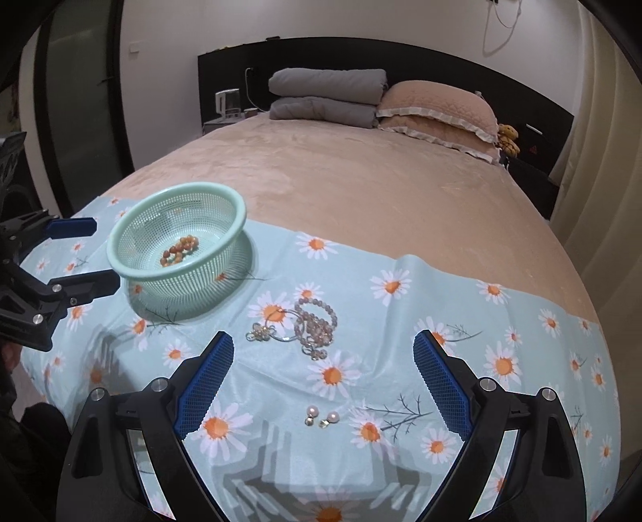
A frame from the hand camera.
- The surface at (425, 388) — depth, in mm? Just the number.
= 222
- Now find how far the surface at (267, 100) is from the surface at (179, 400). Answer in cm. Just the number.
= 199.2
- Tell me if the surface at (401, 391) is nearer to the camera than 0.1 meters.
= No.
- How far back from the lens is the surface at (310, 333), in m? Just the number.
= 0.274
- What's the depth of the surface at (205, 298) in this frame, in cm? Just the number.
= 29.2
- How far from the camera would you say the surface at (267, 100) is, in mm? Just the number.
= 1527
